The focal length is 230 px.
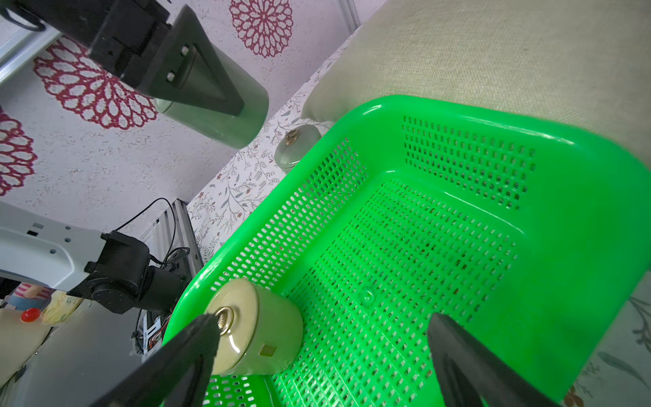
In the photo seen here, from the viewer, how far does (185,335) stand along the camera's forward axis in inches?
3.03

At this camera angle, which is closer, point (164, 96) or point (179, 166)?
point (164, 96)

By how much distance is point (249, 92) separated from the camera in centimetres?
22.5

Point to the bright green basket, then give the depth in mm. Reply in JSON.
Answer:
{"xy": [458, 112], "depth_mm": 221}

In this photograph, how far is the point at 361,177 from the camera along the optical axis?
1.096ft

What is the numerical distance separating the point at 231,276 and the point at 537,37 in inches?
14.69

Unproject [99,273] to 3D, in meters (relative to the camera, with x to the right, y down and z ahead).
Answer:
(-0.299, 0.093, 0.305)

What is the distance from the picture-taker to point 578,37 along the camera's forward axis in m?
0.180

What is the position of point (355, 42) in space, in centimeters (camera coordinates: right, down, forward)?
(5.1, -22.2, 34.6)

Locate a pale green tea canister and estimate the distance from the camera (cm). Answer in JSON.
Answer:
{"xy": [226, 116], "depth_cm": 22.0}

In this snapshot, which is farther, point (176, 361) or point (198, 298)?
point (198, 298)

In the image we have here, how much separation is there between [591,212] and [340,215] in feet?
0.785

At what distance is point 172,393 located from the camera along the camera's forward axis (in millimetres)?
77

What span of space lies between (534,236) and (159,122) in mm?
734

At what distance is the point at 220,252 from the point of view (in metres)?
0.271

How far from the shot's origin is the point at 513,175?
21.1 centimetres

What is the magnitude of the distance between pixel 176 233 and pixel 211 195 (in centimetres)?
11.7

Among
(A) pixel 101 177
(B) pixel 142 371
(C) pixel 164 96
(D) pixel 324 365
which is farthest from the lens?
(A) pixel 101 177

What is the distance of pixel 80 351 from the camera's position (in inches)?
19.51

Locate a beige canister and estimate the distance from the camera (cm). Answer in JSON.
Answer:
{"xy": [253, 328], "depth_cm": 20.7}
